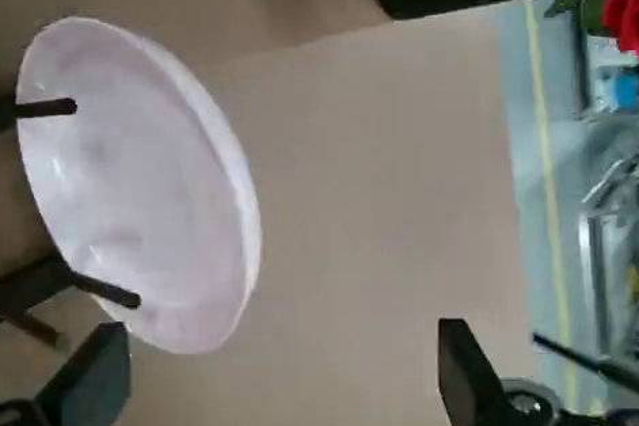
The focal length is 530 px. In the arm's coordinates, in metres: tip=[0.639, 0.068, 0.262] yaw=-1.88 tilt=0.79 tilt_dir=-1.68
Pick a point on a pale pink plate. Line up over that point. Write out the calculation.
Pale pink plate: pixel (140, 185)
Where the gripper would land: (28, 235)
Gap right in the image ≈ 0.031 m
Gap up in the image ≈ 0.034 m
Image right, in the arm's axes = (cos(yaw), sin(yaw)) = (cos(-1.88), sin(-1.88)) = (-0.304, -0.953)
Image up, in the arm's axes = (-sin(yaw), cos(yaw)) = (0.953, -0.304)
Move = gap right · image right + gap up · image up = 0.031 · (-0.304, -0.953) + 0.034 · (0.953, -0.304) = (0.023, -0.040) m
Goal = tip + move = (0.639, 0.068) + (0.023, -0.040) = (0.662, 0.028) m
Length of the move = √(0.023² + (-0.040)²) = 0.046 m
Lined up to begin with (within 0.02 m)? 0.046 ≥ 0.02, so no
